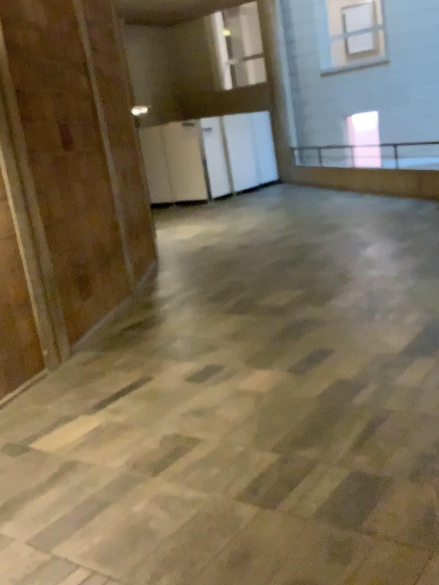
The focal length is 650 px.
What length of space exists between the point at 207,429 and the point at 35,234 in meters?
2.11

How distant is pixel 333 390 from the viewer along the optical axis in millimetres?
3746

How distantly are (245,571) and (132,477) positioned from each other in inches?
36.8

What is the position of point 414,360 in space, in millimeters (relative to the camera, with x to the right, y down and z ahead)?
(1207, 423, 3988)

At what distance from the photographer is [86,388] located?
174 inches

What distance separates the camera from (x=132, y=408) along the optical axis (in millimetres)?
3946

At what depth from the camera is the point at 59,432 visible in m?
3.76

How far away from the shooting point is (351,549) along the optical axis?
236 centimetres

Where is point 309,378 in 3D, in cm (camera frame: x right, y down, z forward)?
(55, 53, 397)

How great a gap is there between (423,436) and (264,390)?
3.58 feet

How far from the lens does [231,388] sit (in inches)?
159

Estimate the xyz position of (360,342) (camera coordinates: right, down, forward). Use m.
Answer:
(0.97, 0.35, 4.44)

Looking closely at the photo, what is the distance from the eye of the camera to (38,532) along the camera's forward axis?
2.81 metres

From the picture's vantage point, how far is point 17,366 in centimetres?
449

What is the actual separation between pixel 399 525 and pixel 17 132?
3.63m

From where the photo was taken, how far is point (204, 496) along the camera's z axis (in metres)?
2.87
